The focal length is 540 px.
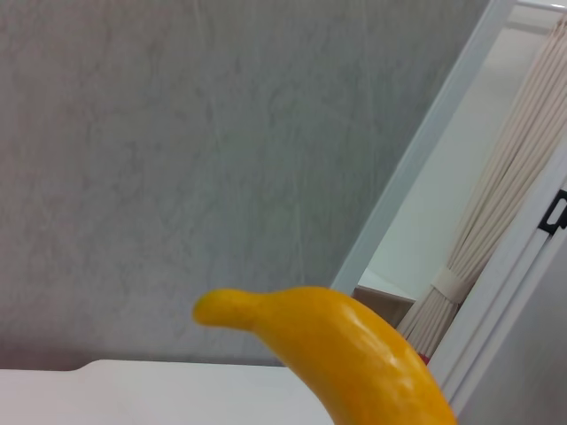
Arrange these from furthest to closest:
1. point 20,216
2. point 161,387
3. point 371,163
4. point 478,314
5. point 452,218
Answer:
point 452,218 → point 478,314 → point 371,163 → point 161,387 → point 20,216

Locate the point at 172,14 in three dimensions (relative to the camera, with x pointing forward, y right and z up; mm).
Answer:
(533, -103, 197)

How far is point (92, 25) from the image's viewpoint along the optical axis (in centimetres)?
49.3

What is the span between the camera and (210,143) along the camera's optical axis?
633 mm

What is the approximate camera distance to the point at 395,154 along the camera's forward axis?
2.842ft

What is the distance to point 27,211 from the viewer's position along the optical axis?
21.16 inches

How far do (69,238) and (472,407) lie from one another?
2.341 metres

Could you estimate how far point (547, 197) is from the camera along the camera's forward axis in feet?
8.170

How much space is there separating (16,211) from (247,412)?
391 mm

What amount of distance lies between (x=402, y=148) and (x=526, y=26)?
256.4cm

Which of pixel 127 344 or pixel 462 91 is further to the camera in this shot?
pixel 462 91

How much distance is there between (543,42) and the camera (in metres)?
2.907

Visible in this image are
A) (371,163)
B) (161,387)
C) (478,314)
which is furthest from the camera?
(478,314)

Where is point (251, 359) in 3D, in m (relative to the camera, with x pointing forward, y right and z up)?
(0.872, -0.043, -0.233)

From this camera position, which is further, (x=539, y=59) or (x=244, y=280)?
(x=539, y=59)

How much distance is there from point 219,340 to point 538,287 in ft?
6.525

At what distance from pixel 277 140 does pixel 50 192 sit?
28.3 centimetres

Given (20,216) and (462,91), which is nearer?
(20,216)

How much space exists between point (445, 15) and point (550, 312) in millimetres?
1912

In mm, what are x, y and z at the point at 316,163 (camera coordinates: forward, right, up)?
(762, 55, 73)

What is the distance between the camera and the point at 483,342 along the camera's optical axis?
250.4 centimetres

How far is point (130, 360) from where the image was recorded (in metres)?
0.708

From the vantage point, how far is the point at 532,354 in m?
2.323
